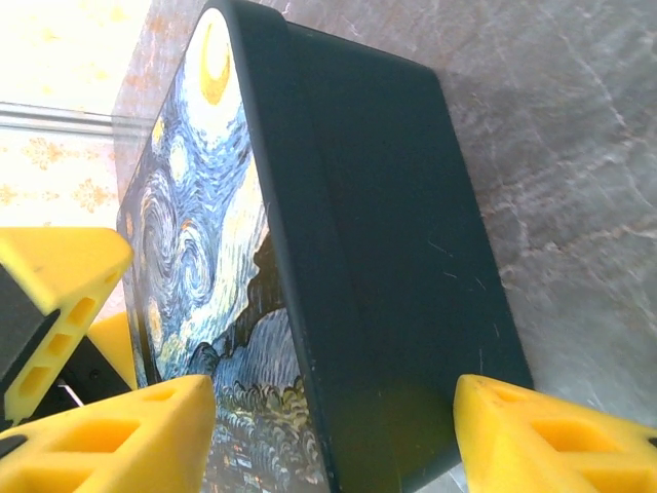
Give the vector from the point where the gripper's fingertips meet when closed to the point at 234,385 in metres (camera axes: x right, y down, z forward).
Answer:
(-0.027, 0.003, 0.015)

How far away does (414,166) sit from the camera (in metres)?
0.111

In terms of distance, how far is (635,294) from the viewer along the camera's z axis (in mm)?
95

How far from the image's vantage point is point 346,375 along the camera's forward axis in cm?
7.9

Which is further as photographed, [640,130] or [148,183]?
[148,183]

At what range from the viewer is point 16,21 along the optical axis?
441 millimetres

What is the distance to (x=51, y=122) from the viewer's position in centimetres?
63.4

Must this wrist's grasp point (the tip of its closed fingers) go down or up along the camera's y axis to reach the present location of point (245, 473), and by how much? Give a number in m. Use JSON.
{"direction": "down", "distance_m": 0.029}

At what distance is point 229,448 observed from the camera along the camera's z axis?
11.9 centimetres

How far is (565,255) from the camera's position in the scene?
0.350ft

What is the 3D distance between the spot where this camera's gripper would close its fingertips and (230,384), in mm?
34

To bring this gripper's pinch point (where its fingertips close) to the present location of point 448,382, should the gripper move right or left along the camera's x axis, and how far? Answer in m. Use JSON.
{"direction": "right", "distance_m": 0.028}

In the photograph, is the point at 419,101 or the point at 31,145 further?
the point at 31,145

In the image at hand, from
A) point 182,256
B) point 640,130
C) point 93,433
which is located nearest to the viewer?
point 93,433

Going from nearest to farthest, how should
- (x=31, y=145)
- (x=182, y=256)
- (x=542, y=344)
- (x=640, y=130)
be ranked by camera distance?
(x=640, y=130) → (x=542, y=344) → (x=182, y=256) → (x=31, y=145)

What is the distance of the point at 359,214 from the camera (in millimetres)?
95

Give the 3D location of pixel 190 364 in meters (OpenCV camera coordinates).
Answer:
(-0.049, 0.042, 0.138)

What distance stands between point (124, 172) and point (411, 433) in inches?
23.60

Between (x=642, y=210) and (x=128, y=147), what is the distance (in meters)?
0.585

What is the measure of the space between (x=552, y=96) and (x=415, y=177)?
1.66 inches

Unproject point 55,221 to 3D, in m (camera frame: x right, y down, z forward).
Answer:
(-0.443, -0.035, 0.637)

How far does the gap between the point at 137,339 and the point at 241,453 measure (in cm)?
12.7

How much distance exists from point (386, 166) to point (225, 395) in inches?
3.10

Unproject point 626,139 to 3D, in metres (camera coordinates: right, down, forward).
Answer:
(0.070, -0.025, 0.094)

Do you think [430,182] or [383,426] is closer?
[383,426]

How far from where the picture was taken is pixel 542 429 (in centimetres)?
7.0

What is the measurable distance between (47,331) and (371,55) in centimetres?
12.3
